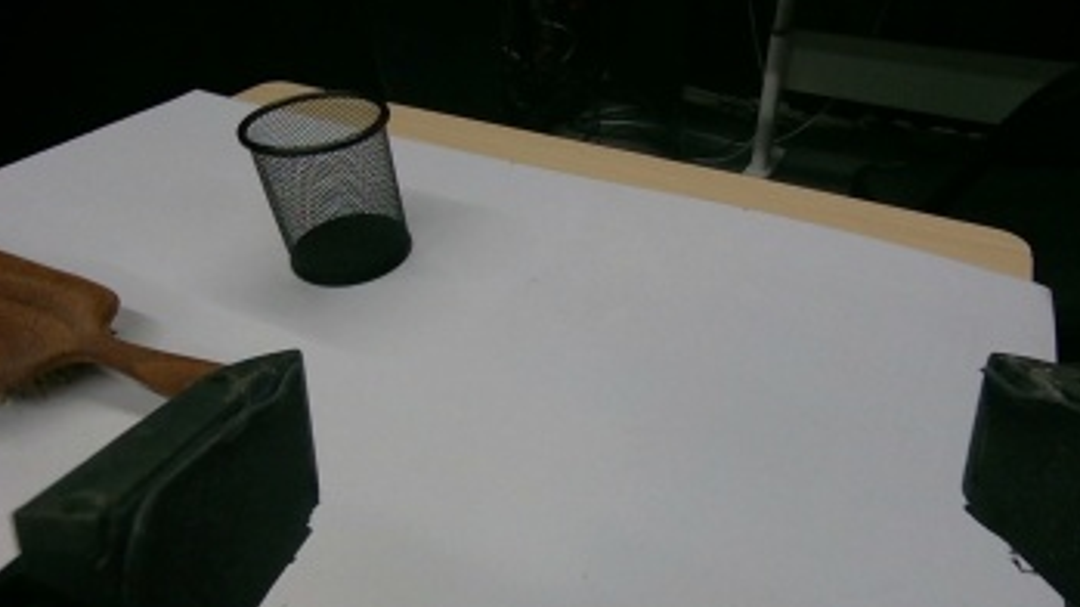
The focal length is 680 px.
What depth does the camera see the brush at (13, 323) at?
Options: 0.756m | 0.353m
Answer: 0.353m
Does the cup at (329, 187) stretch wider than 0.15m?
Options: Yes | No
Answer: No
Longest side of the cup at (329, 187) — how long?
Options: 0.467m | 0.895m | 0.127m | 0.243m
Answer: 0.127m
